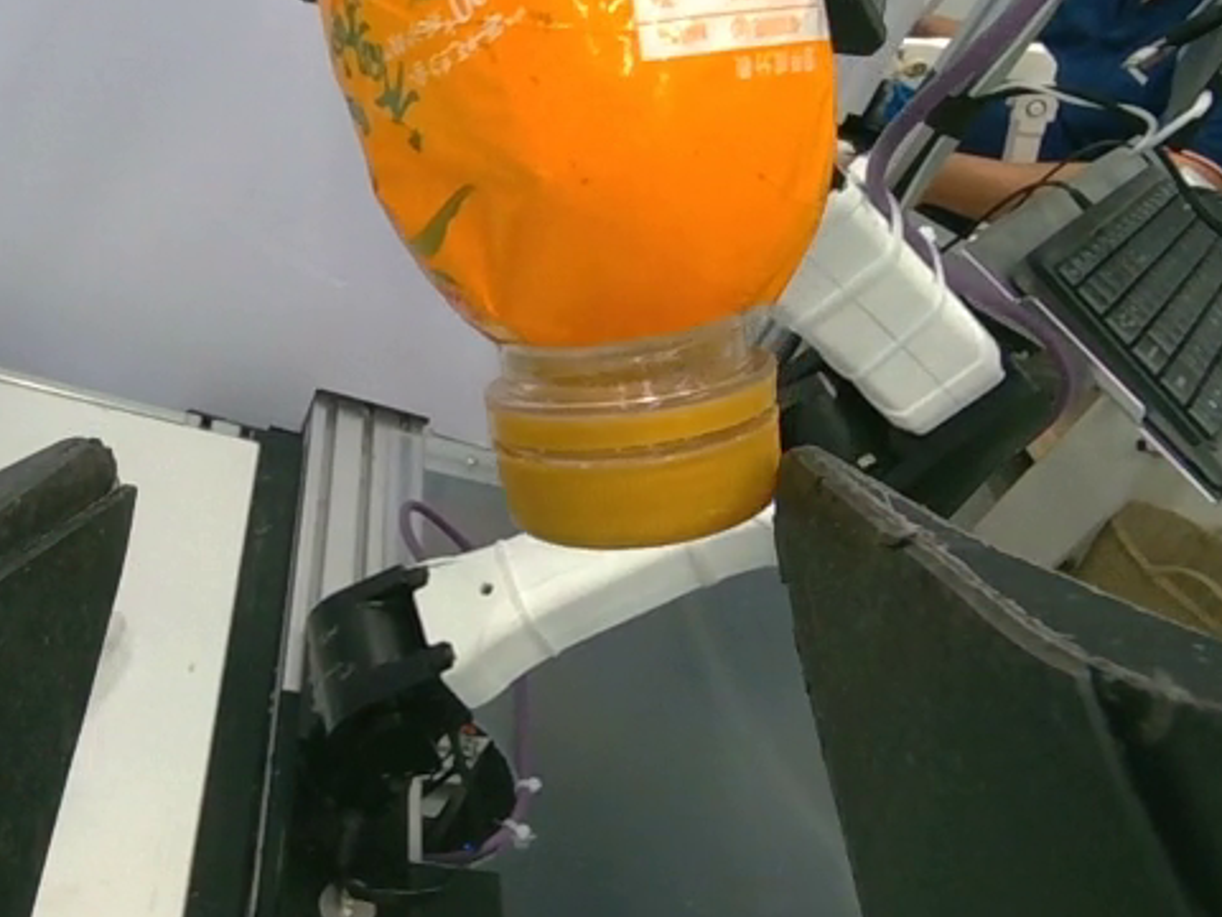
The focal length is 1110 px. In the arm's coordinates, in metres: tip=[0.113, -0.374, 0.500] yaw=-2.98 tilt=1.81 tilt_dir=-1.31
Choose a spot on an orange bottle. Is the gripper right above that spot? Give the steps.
Orange bottle: pixel (579, 44)
Going straight down, the gripper lands at: (442, 465)
Offset right in the picture ~ -0.005 m (measured parallel to the ground, though from here the point appears right of the landing spot)
Offset up in the picture ~ 0.005 m
Picture right, in the arm's axes = (cos(yaw), sin(yaw)) = (cos(-2.98), sin(-2.98)) = (-0.987, -0.161)
Picture up, in the arm's axes = (-sin(yaw), cos(yaw)) = (0.161, -0.987)
Move = offset right * picture right + offset up * picture up = -0.005 * (-0.987, -0.161) + 0.005 * (0.161, -0.987) = (0.006, -0.004) m
Target = tip + move = (0.113, -0.374) + (0.006, -0.004) = (0.119, -0.378) m
Distance to move = sqrt(0.006**2 + (-0.004)**2) = 0.007 m
Lined up (within 0.02 m)? 0.007 < 0.02, so yes
